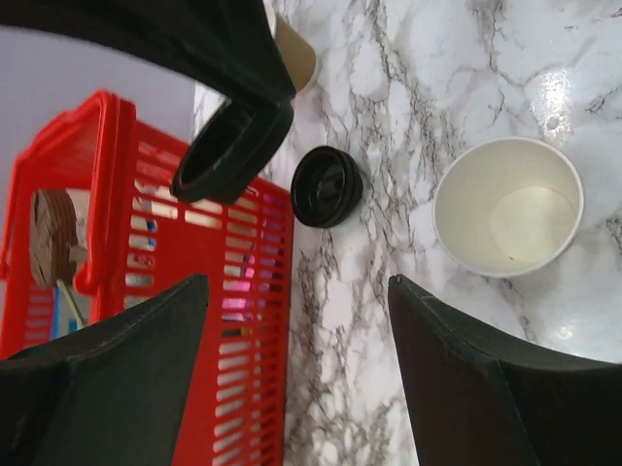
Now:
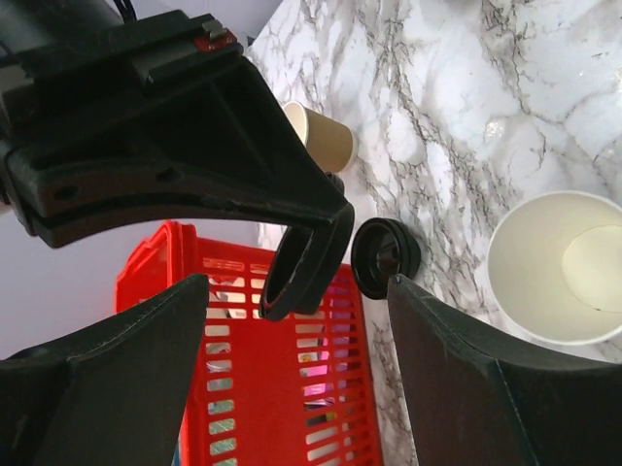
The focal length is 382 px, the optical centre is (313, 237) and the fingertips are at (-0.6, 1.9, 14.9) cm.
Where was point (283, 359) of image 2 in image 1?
[208, 268]
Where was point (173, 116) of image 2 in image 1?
out of view
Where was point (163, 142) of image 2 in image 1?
out of view
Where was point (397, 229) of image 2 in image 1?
[347, 160]
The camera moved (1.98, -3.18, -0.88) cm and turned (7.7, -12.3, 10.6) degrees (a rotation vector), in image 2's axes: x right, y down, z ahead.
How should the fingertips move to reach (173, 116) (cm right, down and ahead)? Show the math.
In image 1: out of view, so can't triangulate
Depth ≈ 14.7 cm
Right of the camera = (x − centre x) × depth ÷ focal length = (173 − 313) × 14.7 ÷ 382 = -5.4 cm
Down from the camera = (y − centre y) × depth ÷ focal length = (116 − 237) × 14.7 ÷ 382 = -4.7 cm
From the fingertips = (right, down, depth) − fingertips = (-5.4, -4.7, 14.7) − (-0.6, 1.9, 14.9) = (-4.8, -6.6, -0.2) cm
Is that point where the fingertips would close? no
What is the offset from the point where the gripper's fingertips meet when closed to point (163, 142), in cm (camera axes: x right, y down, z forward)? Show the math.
In image 1: out of view, so can't triangulate
Depth ≈ 14.5 cm
Right of the camera = (x − centre x) × depth ÷ focal length = (163 − 313) × 14.5 ÷ 382 = -5.7 cm
Down from the camera = (y − centre y) × depth ÷ focal length = (142 − 237) × 14.5 ÷ 382 = -3.6 cm
From the fingertips = (right, down, depth) − fingertips = (-5.7, -3.6, 14.5) − (-0.6, 1.9, 14.9) = (-5.1, -5.5, -0.4) cm
Is that point where the fingertips would close? no
